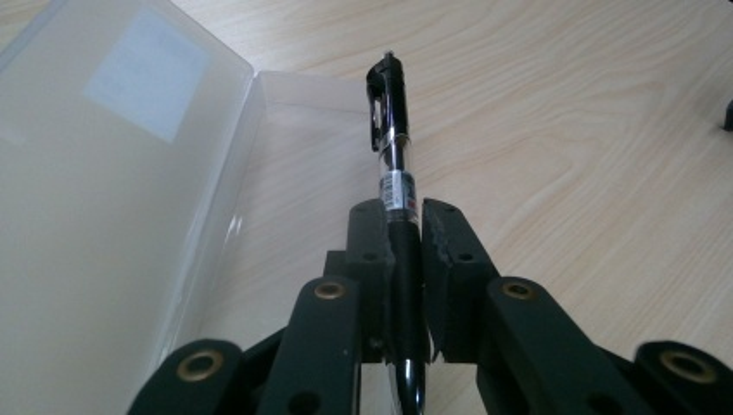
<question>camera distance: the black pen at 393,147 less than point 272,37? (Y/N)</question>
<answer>Y</answer>
